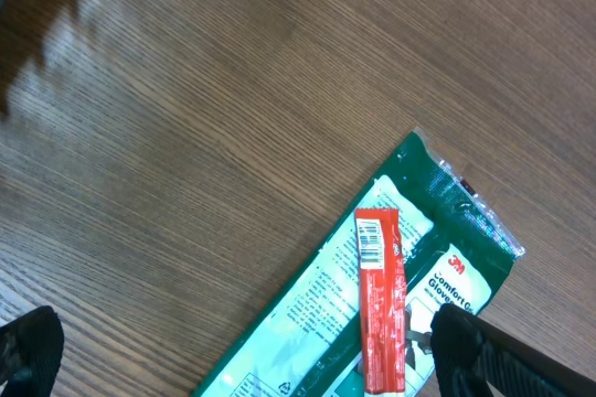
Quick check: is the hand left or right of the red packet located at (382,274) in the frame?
left
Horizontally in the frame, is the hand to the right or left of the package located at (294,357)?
left
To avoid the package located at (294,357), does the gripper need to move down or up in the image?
up
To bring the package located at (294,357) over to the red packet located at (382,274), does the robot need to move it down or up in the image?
up
